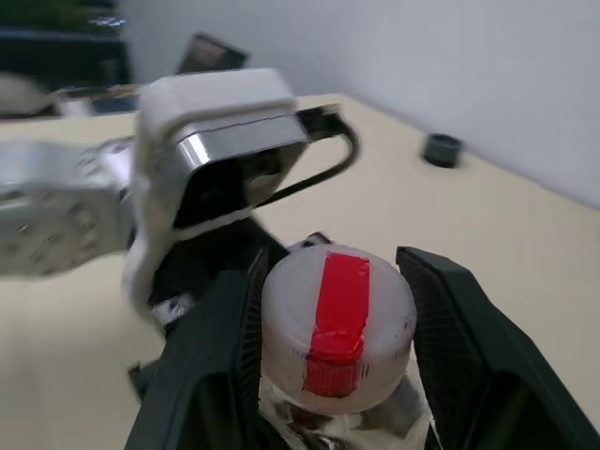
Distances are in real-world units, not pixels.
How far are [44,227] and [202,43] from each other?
1.079m

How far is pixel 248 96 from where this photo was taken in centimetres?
11.3

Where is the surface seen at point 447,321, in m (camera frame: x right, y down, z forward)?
(0.029, 0.018, 0.070)

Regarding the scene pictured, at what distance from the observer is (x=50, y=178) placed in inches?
6.97

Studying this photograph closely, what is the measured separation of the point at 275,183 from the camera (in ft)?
0.457

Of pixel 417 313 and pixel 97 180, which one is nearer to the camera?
pixel 417 313

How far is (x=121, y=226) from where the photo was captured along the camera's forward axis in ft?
0.659

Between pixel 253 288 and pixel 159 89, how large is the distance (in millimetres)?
66

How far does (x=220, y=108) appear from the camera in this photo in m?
0.107

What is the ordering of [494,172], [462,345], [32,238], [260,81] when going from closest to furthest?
[462,345], [260,81], [32,238], [494,172]

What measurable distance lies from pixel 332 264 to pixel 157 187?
63 millimetres

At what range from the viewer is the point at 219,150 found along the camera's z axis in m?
0.103

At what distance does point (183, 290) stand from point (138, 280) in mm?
20

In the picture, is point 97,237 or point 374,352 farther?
point 97,237

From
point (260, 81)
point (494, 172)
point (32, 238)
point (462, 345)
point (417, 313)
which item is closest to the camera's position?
point (462, 345)

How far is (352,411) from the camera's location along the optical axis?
82mm

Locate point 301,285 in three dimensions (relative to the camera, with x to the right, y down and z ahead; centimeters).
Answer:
(0.1, 1.5, 8.9)

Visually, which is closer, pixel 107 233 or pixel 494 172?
pixel 107 233

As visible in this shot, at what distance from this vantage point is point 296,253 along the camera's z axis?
98mm

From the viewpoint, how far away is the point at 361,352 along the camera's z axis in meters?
0.076

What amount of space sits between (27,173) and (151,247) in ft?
0.291

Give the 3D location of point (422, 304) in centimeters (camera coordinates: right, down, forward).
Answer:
(2.9, 1.8, 8.4)
